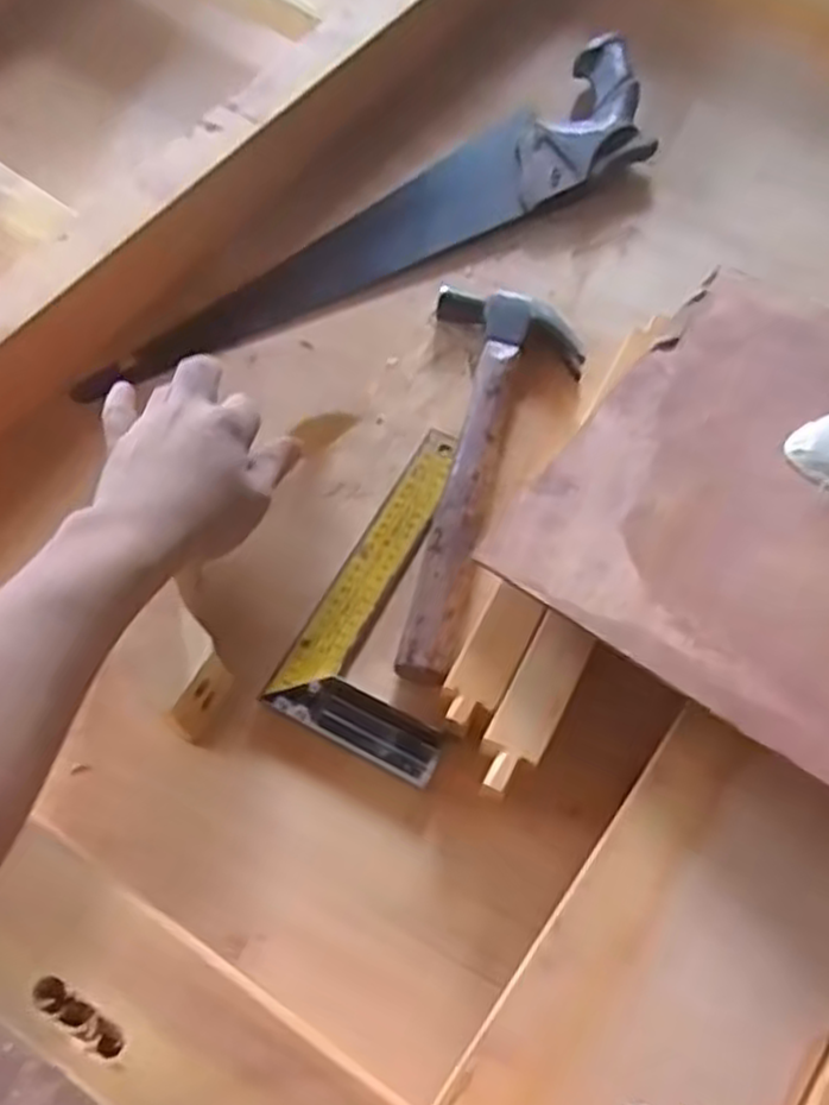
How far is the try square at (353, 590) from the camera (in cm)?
64.0
